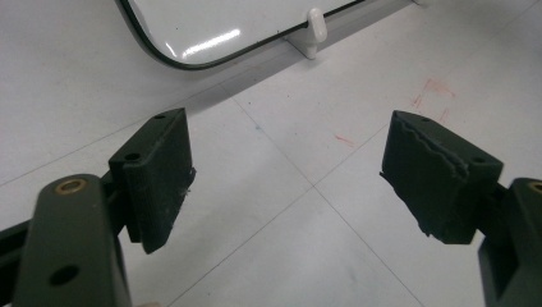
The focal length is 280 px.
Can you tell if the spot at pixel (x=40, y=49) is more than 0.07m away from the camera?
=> Yes.
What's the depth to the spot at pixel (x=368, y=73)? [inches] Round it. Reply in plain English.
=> The spot at pixel (x=368, y=73) sits 9in from the camera.
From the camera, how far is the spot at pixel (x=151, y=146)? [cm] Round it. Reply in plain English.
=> The distance from the camera to the spot at pixel (x=151, y=146) is 8cm.
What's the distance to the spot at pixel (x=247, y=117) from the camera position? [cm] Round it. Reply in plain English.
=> Seen from the camera, the spot at pixel (x=247, y=117) lies at a depth of 18cm.
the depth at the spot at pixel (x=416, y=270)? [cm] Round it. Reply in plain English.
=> The spot at pixel (x=416, y=270) is at a depth of 15cm.
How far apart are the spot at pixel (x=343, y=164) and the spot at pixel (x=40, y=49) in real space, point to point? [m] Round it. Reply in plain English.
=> The distance of the spot at pixel (x=343, y=164) from the spot at pixel (x=40, y=49) is about 0.20m.
